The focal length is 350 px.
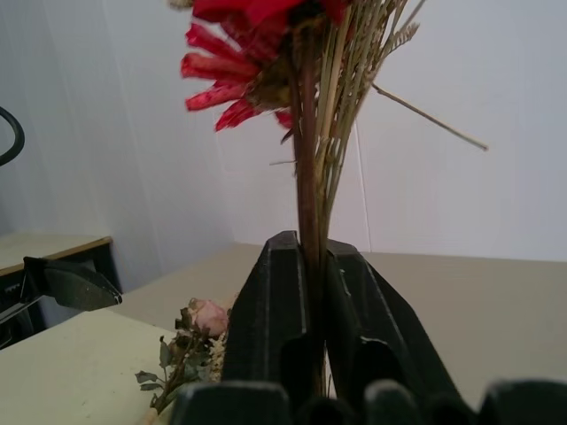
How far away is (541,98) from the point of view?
1.644 ft

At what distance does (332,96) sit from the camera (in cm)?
8.6

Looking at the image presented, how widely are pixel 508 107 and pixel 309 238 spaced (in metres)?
0.584

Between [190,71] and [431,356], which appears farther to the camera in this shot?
[190,71]

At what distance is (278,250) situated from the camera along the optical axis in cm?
7.9

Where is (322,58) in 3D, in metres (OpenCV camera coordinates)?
(0.011, -0.038, 0.086)

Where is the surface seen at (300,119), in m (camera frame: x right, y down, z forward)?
(0.005, -0.023, 0.086)

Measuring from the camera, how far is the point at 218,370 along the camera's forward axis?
0.346 meters

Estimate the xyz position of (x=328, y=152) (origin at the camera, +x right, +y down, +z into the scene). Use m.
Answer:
(0.012, -0.014, 0.084)

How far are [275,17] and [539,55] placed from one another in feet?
1.897

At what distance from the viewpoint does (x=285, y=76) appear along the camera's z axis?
0.310 feet

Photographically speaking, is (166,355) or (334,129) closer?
(334,129)

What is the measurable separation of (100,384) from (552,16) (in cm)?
76.6

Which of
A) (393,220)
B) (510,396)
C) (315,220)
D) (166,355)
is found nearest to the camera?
(510,396)

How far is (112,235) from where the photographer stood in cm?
121.2

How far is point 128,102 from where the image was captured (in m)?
0.984

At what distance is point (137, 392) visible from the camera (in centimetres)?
39.8

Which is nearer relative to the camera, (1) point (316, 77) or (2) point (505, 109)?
(1) point (316, 77)

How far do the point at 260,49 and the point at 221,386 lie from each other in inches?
3.14

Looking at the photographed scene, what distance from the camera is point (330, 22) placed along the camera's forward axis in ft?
0.275

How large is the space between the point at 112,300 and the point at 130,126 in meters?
0.938

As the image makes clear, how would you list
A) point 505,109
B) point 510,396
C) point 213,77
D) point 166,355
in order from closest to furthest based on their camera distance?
point 510,396 < point 213,77 < point 166,355 < point 505,109

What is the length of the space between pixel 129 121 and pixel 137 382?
0.796 meters
